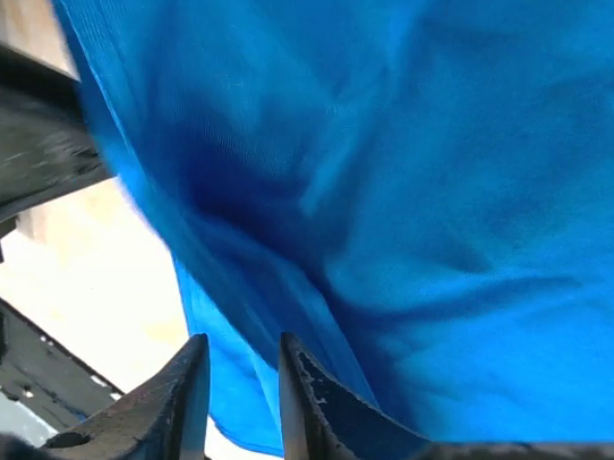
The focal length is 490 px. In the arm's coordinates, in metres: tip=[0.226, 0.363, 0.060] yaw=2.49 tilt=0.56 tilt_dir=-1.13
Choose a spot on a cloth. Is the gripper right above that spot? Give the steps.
Cloth: at (428, 173)
Spot straight below the gripper: (288, 286)
Offset right in the image ~ 0.036 m
Offset up in the image ~ 0.047 m
Image right, in the arm's axes = (cos(yaw), sin(yaw)) = (cos(2.49), sin(2.49)) = (-0.795, 0.606)
Image up, in the arm's axes = (-sin(yaw), cos(yaw)) = (-0.606, -0.795)
Move = offset right * image right + offset up * image up = 0.036 * (-0.795, 0.606) + 0.047 * (-0.606, -0.795) = (-0.057, -0.016) m
Target = tip + move = (0.226, 0.363) + (-0.057, -0.016) = (0.169, 0.347) m
Length of the move = sqrt((-0.057)**2 + (-0.016)**2) = 0.059 m
Lined up (within 0.02 m)? 0.059 >= 0.02, so no
